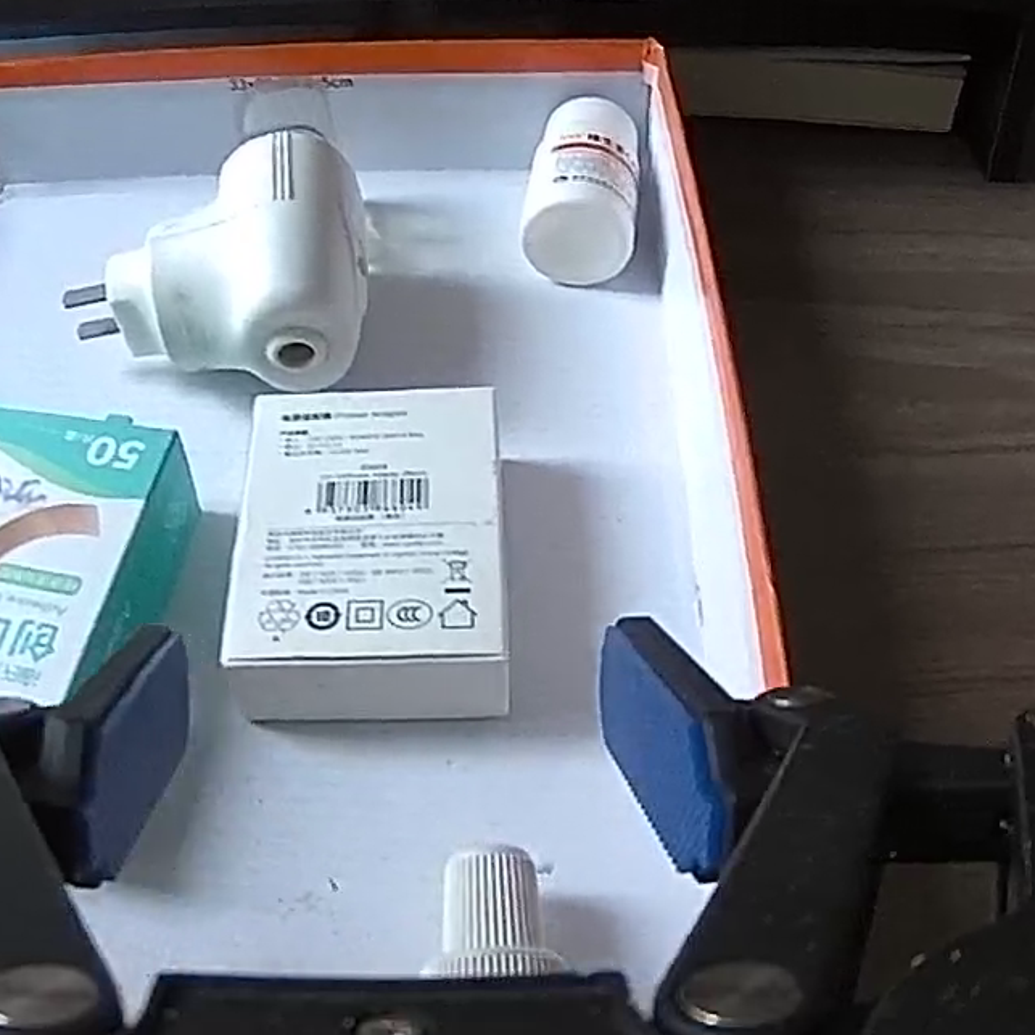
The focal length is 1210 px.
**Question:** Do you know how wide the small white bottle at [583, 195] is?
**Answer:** 31 mm.

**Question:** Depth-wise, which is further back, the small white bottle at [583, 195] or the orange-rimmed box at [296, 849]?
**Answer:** The small white bottle.

